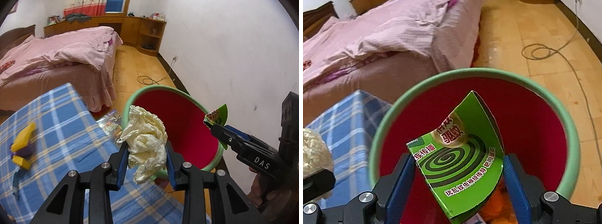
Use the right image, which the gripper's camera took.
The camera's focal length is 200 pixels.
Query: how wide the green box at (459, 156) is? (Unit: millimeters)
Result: Around 52 mm
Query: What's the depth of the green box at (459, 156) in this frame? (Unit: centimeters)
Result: Around 12.4 cm
